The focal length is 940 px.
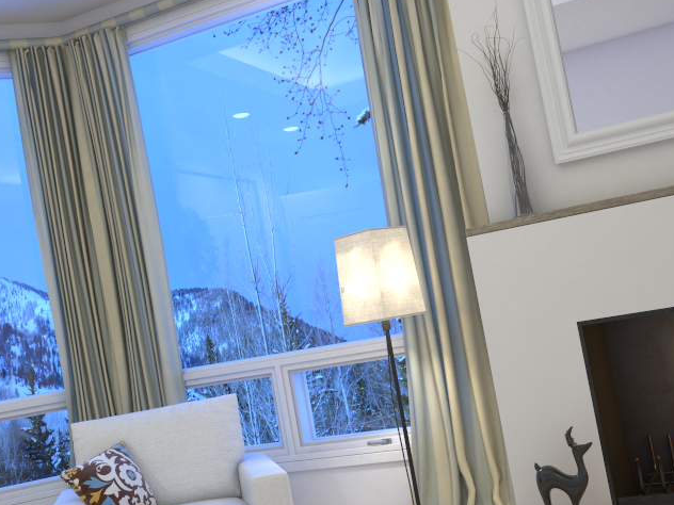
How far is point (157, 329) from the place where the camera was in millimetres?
4042

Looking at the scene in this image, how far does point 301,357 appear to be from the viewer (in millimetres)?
3854

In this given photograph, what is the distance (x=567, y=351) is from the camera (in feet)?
9.69

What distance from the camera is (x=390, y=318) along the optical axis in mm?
3227

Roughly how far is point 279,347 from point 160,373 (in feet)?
1.80

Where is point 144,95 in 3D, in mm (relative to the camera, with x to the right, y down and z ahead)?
(-872, -713, 4248)

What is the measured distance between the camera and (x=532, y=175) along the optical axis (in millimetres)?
3100

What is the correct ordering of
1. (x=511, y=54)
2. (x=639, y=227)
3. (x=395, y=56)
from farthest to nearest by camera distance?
(x=395, y=56) > (x=511, y=54) > (x=639, y=227)

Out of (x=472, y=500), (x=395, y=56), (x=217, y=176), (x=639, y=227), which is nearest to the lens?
(x=639, y=227)

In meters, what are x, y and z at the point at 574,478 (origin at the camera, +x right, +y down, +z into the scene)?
(0.70, 0.67, 2.80)

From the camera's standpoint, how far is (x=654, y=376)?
329 cm

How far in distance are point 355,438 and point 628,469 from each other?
3.44 feet

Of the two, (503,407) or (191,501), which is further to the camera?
(191,501)

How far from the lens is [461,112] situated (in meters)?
3.52

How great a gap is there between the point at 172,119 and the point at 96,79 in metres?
0.39

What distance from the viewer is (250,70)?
4034 mm

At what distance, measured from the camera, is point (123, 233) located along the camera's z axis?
4.15 m

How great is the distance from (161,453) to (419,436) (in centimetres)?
96

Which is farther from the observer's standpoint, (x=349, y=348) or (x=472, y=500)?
(x=349, y=348)

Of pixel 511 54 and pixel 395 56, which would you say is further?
pixel 395 56

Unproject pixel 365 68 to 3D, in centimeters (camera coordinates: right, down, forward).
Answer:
(11, -72, 370)

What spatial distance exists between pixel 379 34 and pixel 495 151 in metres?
0.80

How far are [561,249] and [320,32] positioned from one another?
1.51m
